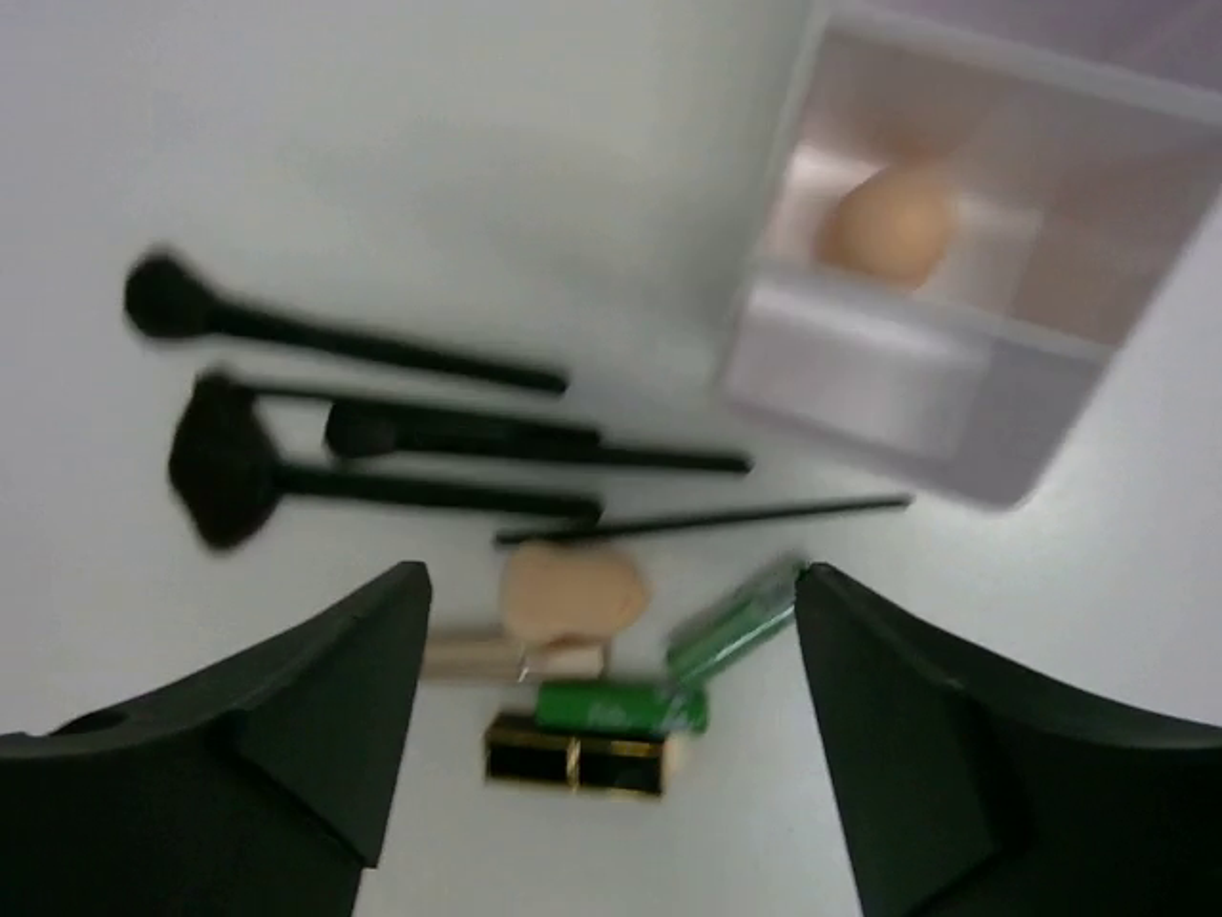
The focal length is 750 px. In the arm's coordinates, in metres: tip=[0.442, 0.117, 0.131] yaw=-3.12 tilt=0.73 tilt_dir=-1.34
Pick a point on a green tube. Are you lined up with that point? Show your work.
Green tube: pixel (757, 610)
Spot straight below the gripper: (679, 469)
Offset right in the image: about 0.030 m
Offset up in the image: about -0.051 m
Image right, in the arm's axes = (cos(yaw), sin(yaw)) = (cos(-3.12), sin(-3.12)) = (-1.000, -0.022)
Image up, in the arm's axes = (-sin(yaw), cos(yaw)) = (0.022, -1.000)
Move = offset right * image right + offset up * image up = 0.030 * (-1.000, -0.022) + (-0.051) * (0.022, -1.000) = (-0.031, 0.050) m
New position = tip + move = (0.442, 0.117) + (-0.031, 0.050) = (0.411, 0.167) m
Length of the move = sqrt((-0.031)^2 + 0.050^2) = 0.059 m
Lined up (within 0.02 m)? 0.059 >= 0.02, so no
